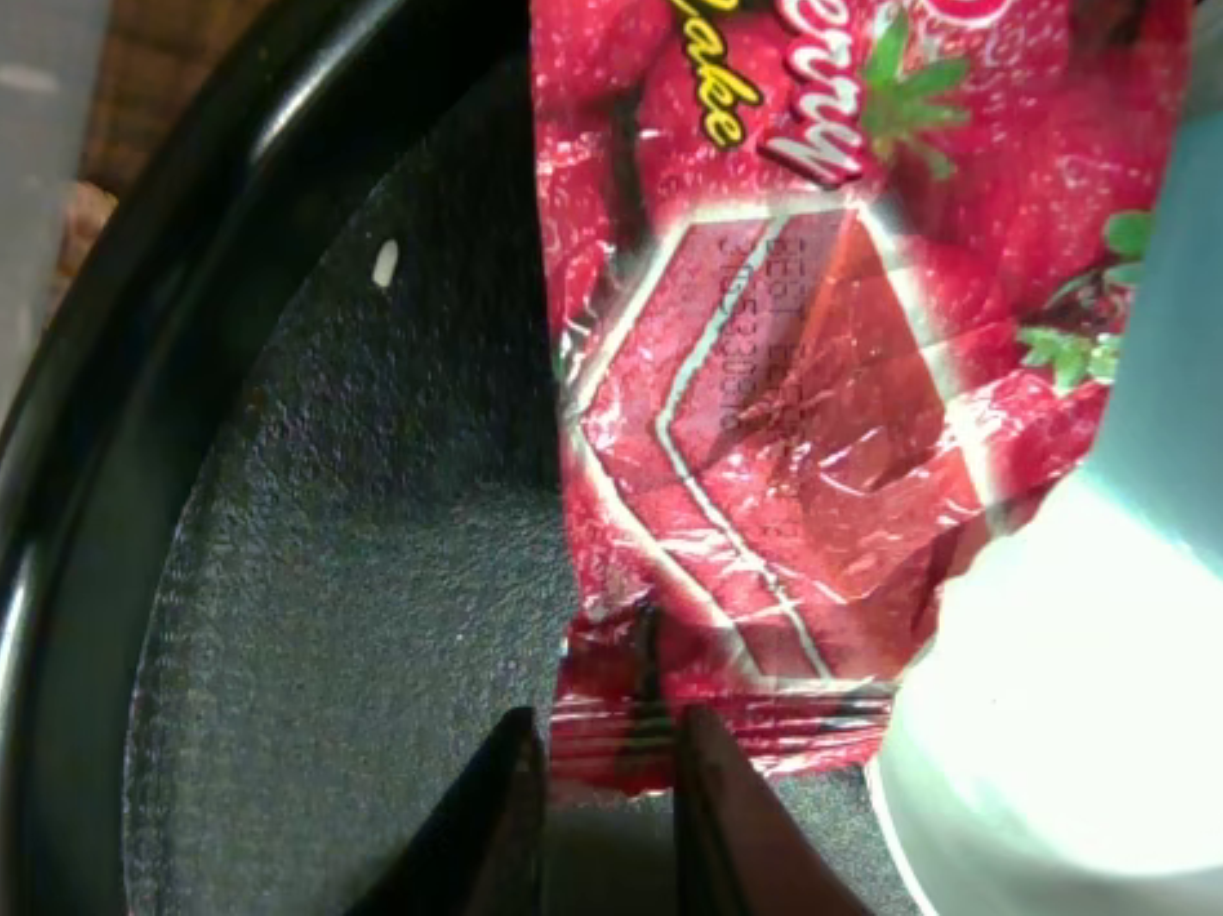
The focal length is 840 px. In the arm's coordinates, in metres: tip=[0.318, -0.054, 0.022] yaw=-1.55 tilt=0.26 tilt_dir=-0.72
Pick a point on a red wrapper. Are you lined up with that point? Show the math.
Red wrapper: pixel (852, 163)
Where the gripper would land: (573, 627)
Error right in the image ≈ 0.022 m
Error up in the image ≈ 0.064 m
Image right, in the arm's axes = (cos(yaw), sin(yaw)) = (cos(-1.55), sin(-1.55)) = (0.021, -1.000)
Image up, in the arm's axes = (-sin(yaw), cos(yaw)) = (1.000, 0.021)
Move = error right × image right + error up × image up = 0.022 × (0.021, -1.000) + 0.064 × (1.000, 0.021) = (0.064, -0.021) m
Target = tip + move = (0.318, -0.054) + (0.064, -0.021) = (0.382, -0.075) m
Length of the move = √(0.064² + (-0.021)²) = 0.067 m
Lined up (within 0.02 m)? 0.067 ≥ 0.02, so no
